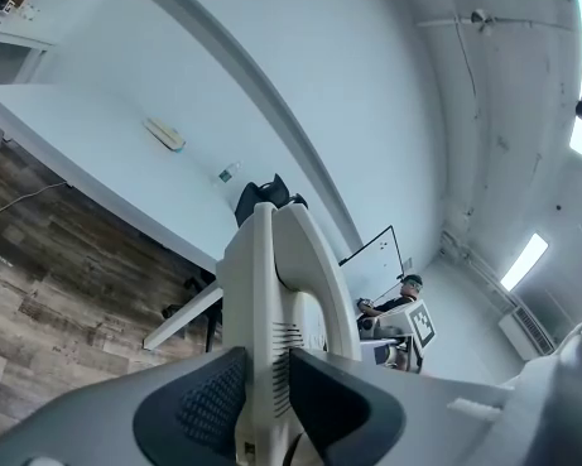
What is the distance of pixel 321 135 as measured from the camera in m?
1.498

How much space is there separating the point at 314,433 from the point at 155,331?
0.988 m

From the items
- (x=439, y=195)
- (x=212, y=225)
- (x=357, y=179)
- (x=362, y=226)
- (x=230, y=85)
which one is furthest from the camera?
(x=439, y=195)

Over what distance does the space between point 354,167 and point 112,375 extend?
223.3cm

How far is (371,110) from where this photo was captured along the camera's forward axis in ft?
5.146

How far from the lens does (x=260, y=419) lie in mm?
83

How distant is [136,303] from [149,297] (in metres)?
0.106

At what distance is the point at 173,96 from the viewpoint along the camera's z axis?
1.044m

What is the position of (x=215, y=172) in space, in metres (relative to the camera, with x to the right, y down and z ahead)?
(-0.584, -0.493, 1.423)

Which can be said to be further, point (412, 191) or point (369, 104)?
point (412, 191)

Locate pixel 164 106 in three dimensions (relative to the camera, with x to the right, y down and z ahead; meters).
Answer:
(-0.824, -0.903, 1.045)

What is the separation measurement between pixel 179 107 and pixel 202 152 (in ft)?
1.175

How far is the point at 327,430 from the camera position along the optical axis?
63 mm

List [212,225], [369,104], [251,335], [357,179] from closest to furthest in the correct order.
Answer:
[251,335]
[212,225]
[369,104]
[357,179]

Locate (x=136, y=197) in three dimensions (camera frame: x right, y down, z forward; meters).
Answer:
(-0.381, -0.102, 0.393)

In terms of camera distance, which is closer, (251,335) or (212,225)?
(251,335)

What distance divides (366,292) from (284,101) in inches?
88.34

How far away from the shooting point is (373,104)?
154.4 cm

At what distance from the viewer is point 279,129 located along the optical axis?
58.29 inches

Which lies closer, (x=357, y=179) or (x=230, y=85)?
(x=230, y=85)

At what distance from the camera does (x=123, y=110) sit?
0.666 metres

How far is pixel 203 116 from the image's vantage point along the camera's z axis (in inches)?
47.50

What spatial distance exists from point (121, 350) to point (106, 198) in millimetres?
767
